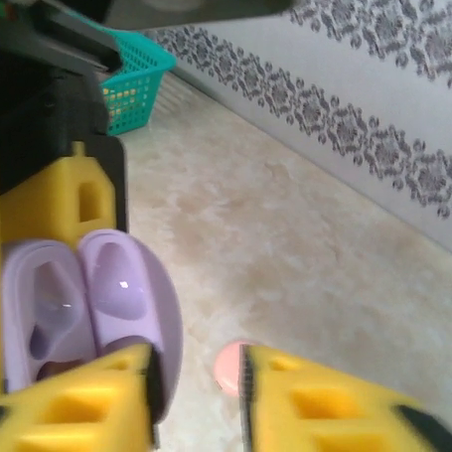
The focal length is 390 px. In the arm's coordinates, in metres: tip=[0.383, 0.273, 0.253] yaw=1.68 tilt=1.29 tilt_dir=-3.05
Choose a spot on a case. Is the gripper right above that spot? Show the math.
Case: at (51, 312)
Where the gripper would land: below the image
Error right in the image ~ -0.035 m
Error up in the image ~ 0.005 m
Image right, in the arm's axes = (cos(yaw), sin(yaw)) = (cos(1.68), sin(1.68)) = (-0.109, 0.994)
Image up, in the arm's axes = (-sin(yaw), cos(yaw)) = (-0.994, -0.109)
Move = error right * image right + error up * image up = -0.035 * (-0.109, 0.994) + 0.005 * (-0.994, -0.109) = (-0.001, -0.035) m
New position = tip + move = (0.383, 0.273) + (-0.001, -0.035) = (0.382, 0.238) m
Distance to move = sqrt((-0.001)**2 + (-0.035)**2) = 0.035 m
Lined up (within 0.02 m)? 0.035 >= 0.02, so no
